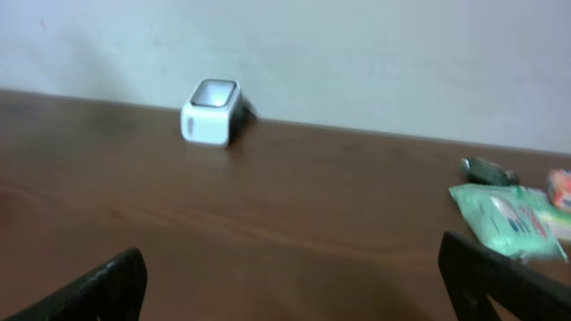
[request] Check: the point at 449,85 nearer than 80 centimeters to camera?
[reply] yep
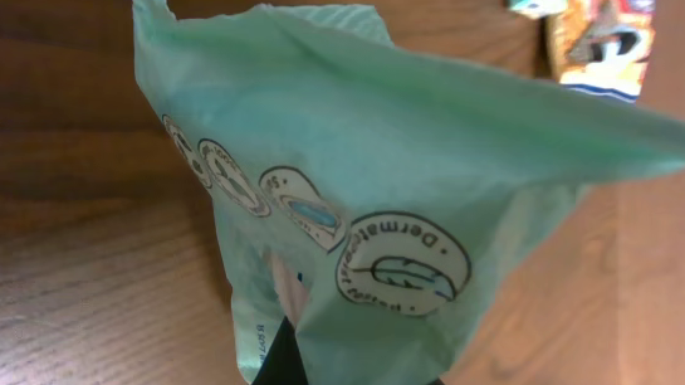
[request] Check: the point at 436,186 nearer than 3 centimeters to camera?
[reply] nope
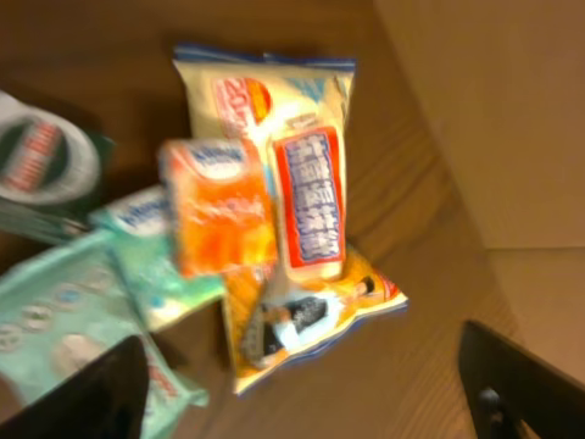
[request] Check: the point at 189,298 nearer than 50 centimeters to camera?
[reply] yep
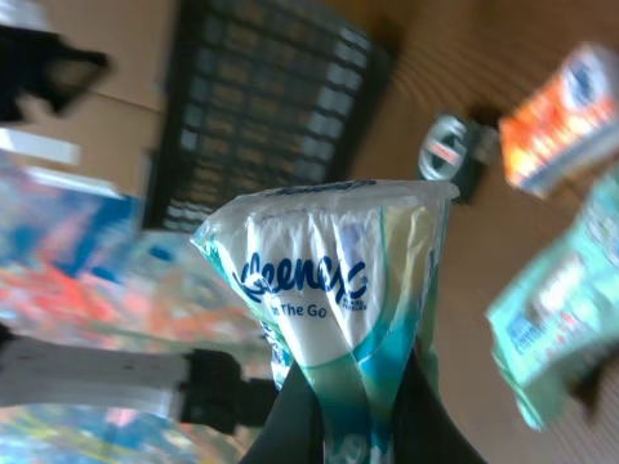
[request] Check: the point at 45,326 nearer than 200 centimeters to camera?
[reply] yep
